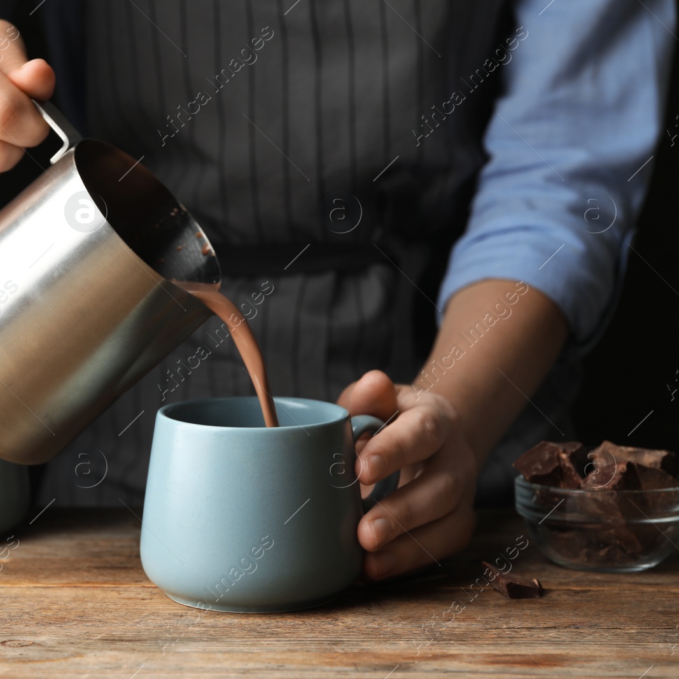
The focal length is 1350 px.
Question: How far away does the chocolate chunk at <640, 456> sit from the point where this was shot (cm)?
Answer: 65.6

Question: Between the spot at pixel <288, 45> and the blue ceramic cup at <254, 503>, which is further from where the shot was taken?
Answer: spot at pixel <288, 45>

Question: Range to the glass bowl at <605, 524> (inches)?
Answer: 25.3

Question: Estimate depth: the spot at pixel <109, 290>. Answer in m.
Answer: 0.581

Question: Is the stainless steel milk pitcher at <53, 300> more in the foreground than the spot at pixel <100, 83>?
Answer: Yes

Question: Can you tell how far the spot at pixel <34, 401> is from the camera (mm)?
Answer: 611

